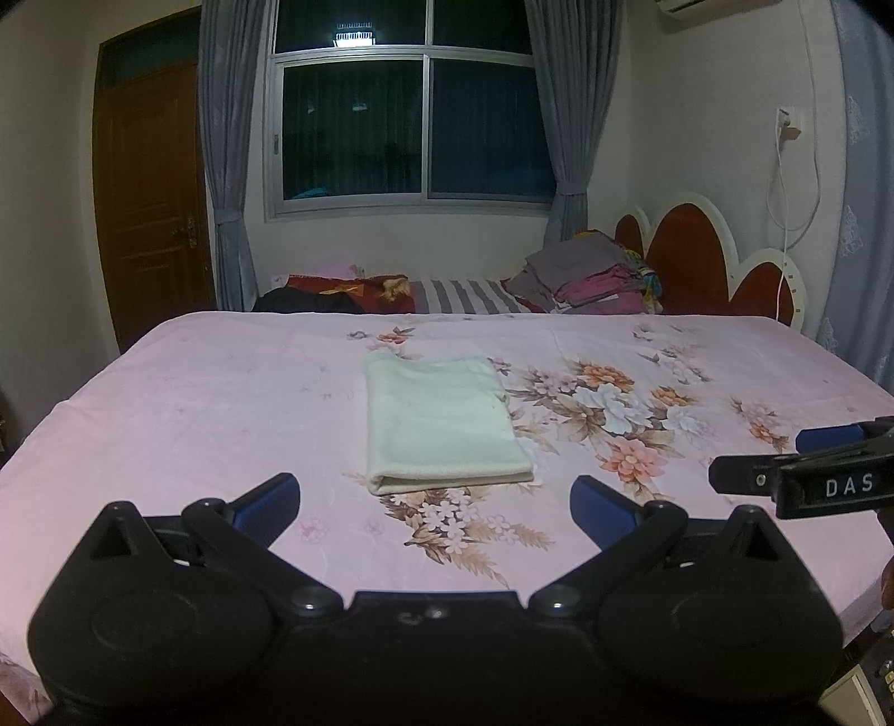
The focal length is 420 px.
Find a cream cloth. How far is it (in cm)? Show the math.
Pixel: (442, 419)
Edges: (366, 423), (508, 411)
Span in the image = sqrt((508 - 366)**2 + (423 - 411)**2) = 143 px
Actual span ~ 17.5 cm
Distance from the camera = focal length * actual span / span in the image = 420 * 17.5 / 143 = 51.4 cm
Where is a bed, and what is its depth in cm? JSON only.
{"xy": [196, 402], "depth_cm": 54.6}
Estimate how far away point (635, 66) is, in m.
1.73
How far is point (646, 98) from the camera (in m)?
1.73
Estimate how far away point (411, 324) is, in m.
0.86
